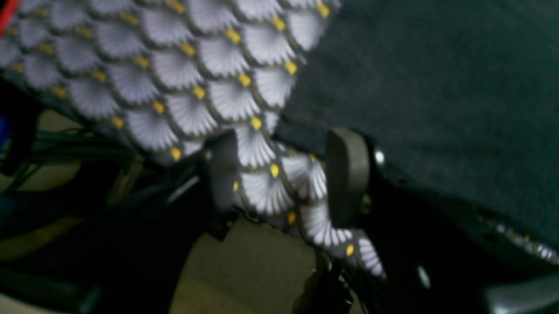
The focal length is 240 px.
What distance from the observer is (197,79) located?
14.6 centimetres

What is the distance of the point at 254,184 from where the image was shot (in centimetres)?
14.4

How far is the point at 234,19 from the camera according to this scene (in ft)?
0.480

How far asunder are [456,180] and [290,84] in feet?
0.378

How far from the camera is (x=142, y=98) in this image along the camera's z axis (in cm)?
14.5

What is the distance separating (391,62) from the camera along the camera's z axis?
0.475 ft

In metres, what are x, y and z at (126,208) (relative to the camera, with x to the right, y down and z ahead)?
(-0.042, 0.013, 0.063)

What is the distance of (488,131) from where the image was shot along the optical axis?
142 millimetres

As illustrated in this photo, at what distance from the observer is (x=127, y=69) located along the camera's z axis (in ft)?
0.478

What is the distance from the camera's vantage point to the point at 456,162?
0.464ft

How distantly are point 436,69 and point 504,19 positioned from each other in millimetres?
55

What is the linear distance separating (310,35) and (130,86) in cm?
11.5

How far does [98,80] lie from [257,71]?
0.323 feet

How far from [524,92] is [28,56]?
309 mm

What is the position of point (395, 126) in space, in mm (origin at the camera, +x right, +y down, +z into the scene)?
(67, -20, 143)

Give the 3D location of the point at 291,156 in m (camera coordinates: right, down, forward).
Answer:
(0.004, -0.002, 0.145)

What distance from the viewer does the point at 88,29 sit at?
0.146m

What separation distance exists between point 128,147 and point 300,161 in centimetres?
10.5
